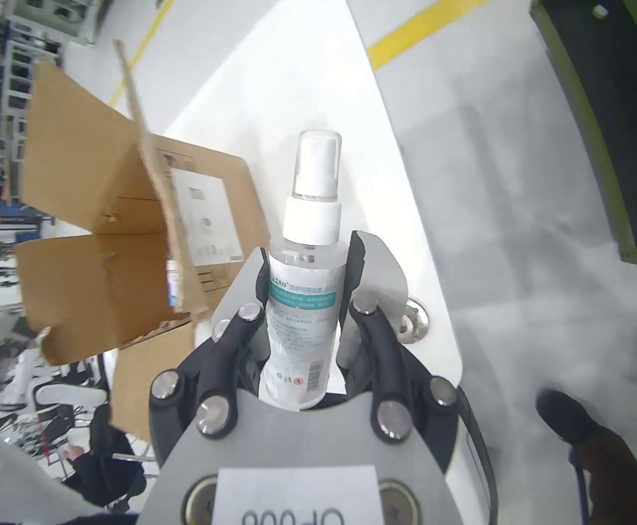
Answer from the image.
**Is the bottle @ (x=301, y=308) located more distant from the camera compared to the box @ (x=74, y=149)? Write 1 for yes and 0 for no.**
0

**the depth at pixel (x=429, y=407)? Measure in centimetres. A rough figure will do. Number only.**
6

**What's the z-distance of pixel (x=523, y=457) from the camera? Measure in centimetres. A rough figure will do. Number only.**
68

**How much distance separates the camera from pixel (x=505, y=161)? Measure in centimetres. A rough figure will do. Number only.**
68

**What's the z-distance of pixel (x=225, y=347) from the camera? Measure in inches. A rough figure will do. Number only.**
3

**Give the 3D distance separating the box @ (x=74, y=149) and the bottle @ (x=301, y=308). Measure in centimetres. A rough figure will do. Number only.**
39

